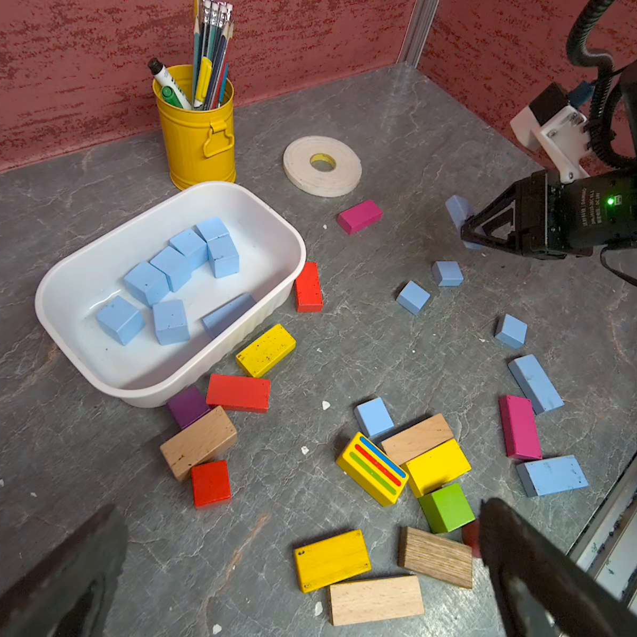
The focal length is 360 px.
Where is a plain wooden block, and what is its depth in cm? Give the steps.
Location: (372, 600)
Endpoints: (330, 605), (421, 594)
Apparent size = √((421 - 330)² + (605 - 594)²) = 92 px
True size ≈ 7.5 cm
Depth = focal length × true size / apparent size = 360 × 7.5 / 92 = 29.3 cm
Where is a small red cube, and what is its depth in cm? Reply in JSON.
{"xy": [213, 492], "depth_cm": 29.3}
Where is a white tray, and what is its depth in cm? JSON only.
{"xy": [142, 372], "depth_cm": 36.0}
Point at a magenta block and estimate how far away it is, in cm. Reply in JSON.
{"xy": [517, 407], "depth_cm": 38.3}
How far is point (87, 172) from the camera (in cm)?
48.8
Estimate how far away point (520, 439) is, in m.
0.37
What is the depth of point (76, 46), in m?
0.44
